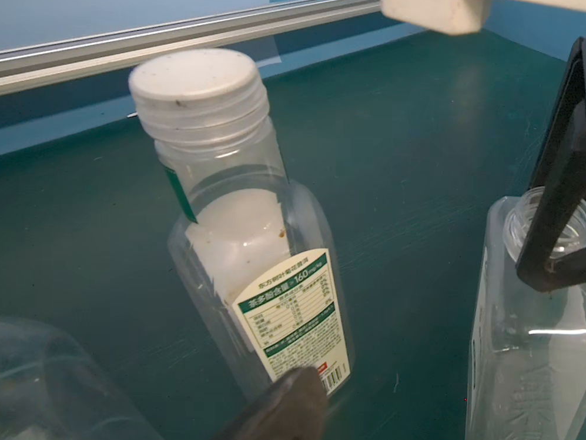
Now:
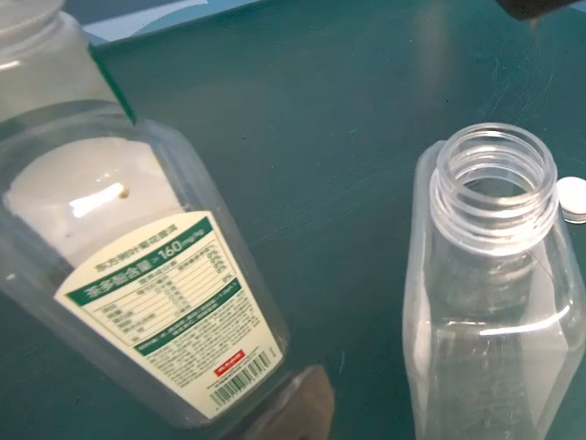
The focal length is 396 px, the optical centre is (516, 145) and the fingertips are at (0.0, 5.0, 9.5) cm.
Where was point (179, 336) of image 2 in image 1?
[291, 344]
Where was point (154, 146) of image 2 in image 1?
[297, 199]
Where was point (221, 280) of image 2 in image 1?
[324, 303]
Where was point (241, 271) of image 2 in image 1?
[337, 297]
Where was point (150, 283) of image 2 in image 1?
[285, 300]
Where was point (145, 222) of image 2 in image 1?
[291, 255]
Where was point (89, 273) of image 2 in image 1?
[254, 290]
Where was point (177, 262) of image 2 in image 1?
[303, 285]
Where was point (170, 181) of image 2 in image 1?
[306, 225]
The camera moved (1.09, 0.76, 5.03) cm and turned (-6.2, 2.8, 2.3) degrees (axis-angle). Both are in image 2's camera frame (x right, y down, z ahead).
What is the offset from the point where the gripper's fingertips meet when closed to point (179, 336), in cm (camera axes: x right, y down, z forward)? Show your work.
Match in image 1: (291, 344)
Lens distortion: small
Without the rotation = (291, 344) rotated by (6.2, -2.8, -2.3) degrees = (284, 306)
Parallax in x = 284 - 179 = 105 px
Pixels from centre = 284 - 516 = -232 px
Depth = (focal length * move right - pixels from centre * move ahead) / parallax = (396 * 1.09 - (-232) * 5.03) / 105 = (431.64 - (-1166.96)) / 105 = 1598.6 / 105 = 15.2 cm
Right of the camera: about -13.0 cm
Down from the camera: about 6.8 cm
Offset = (right, down, depth) - fingertips = (-13.0, 6.8, 15.2) - (0.0, 5.0, 9.5) = (-13.0, 1.8, 5.7) cm
Would closing now pinch that exact spot? no
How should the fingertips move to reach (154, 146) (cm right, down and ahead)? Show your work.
Match in image 1: (297, 199)
Lens distortion: small
Without the rotation = (297, 199) rotated by (6.2, -2.8, -2.3) degrees = (275, 166)
Parallax in x = 275 - 154 = 121 px
Pixels from centre = 275 - 516 = -241 px
Depth = (focal length * move right - pixels from centre * move ahead) / parallax = (396 * 1.09 - (-241) * 5.03) / 121 = (431.64 - (-1212.23)) / 121 = 1643.87 / 121 = 13.6 cm
Right of the camera = (x - centre x) * depth / focal length = (154 - 516) * 13.6 / 396 = -12.4 cm
Down from the camera = (y - centre y) * depth / focal length = (146 - 145) * 13.6 / 396 = 0.0 cm
Offset = (right, down, depth) - fingertips = (-12.4, 0.0, 13.6) - (0.0, 5.0, 9.5) = (-12.4, -5.0, 4.1) cm
Would closing now pinch that exact spot? no
